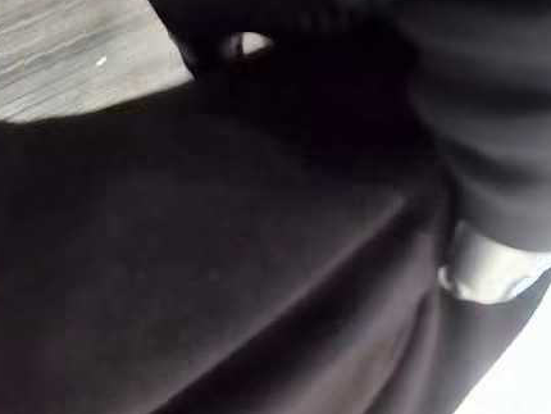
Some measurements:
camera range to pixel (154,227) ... 3.0 in
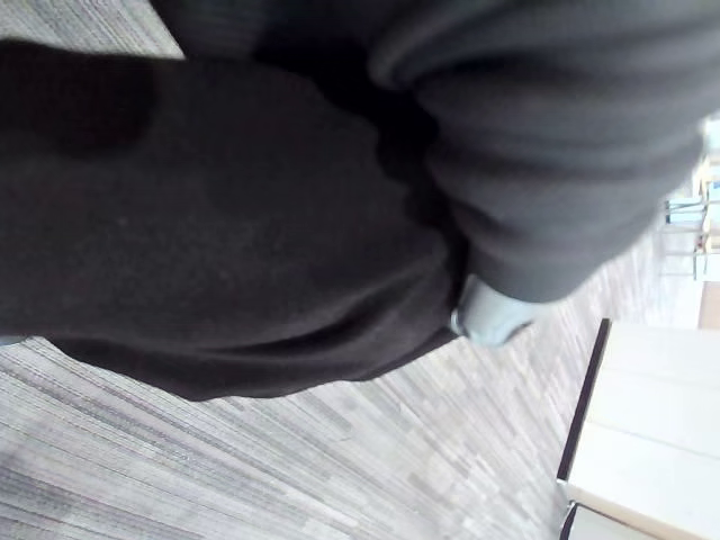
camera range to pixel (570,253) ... 2.6 in
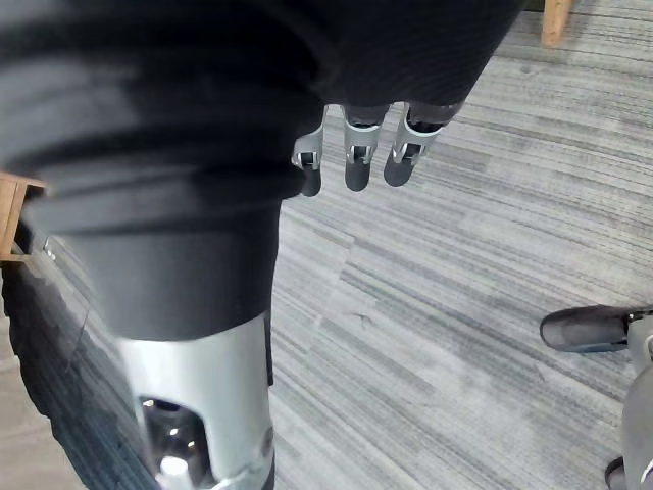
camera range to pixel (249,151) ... 2.0 in
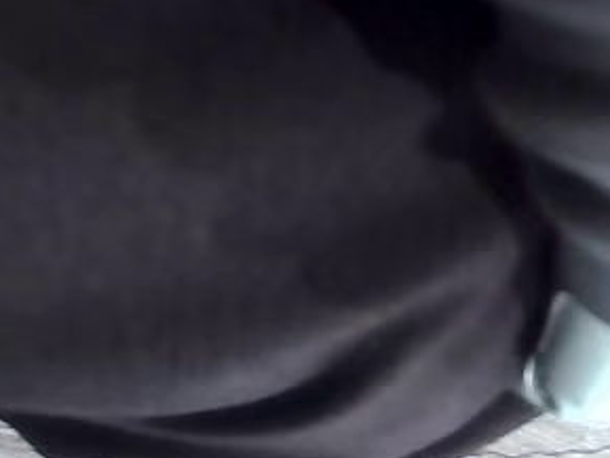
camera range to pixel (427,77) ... 3.1 in
